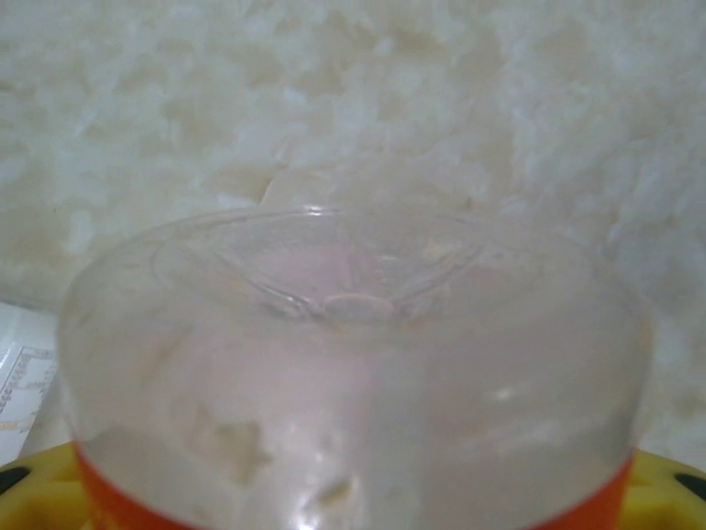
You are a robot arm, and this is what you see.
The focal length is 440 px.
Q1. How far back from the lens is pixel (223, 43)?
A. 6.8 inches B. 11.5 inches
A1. B. 11.5 inches

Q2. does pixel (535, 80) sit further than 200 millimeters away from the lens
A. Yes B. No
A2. A. Yes

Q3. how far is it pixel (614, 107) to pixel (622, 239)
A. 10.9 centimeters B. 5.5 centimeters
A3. A. 10.9 centimeters

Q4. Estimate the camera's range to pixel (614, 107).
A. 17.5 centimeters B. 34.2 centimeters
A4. B. 34.2 centimeters

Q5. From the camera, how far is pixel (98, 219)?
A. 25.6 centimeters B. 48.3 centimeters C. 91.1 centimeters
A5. A. 25.6 centimeters

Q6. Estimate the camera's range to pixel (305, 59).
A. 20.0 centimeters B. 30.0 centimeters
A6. B. 30.0 centimeters

